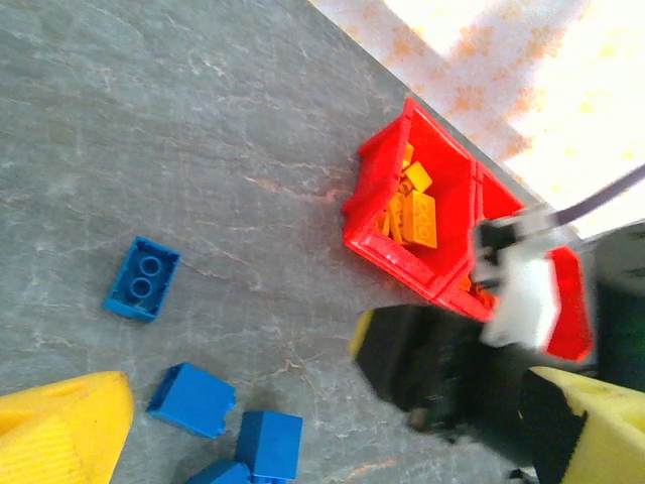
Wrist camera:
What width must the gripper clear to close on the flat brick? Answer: 3.2 centimetres
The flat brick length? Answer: 5.1 centimetres
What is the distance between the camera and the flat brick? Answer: 25.6 centimetres
